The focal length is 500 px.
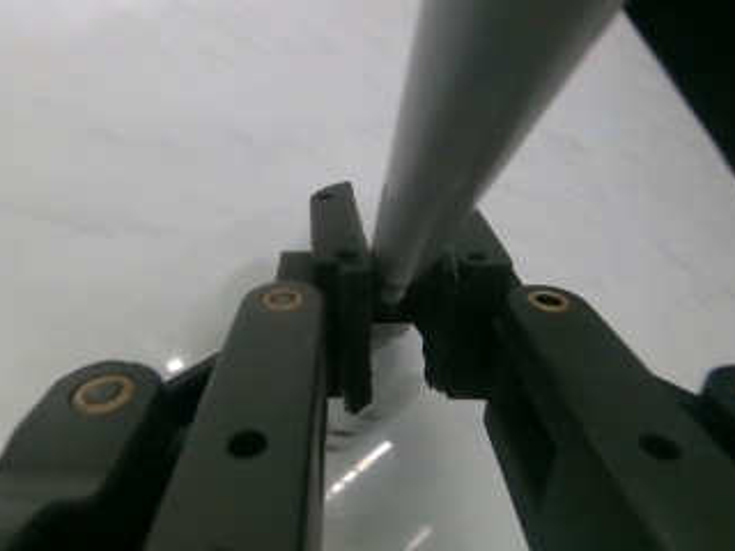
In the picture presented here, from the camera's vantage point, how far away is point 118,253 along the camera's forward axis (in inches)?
3.90

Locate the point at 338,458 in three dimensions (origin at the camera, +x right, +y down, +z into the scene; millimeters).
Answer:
(-6, 39, 107)

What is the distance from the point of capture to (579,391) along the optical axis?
0.06 meters

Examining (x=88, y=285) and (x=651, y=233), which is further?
(x=651, y=233)

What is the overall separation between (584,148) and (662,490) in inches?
6.59

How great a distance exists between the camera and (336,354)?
8.8 cm

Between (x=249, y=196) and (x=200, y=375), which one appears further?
(x=249, y=196)

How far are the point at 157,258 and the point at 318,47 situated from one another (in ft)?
0.26

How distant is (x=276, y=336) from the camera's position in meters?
0.07

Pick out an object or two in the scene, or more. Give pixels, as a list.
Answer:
- slim grey marker-like rod [465,127]

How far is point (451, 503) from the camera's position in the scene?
0.12 m

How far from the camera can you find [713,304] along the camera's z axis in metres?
0.20

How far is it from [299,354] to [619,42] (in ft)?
0.80

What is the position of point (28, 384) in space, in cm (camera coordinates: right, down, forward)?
(-5.9, 1.9, 8.5)

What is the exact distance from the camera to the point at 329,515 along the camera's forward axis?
4.00 inches

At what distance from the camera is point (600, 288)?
16.8 cm
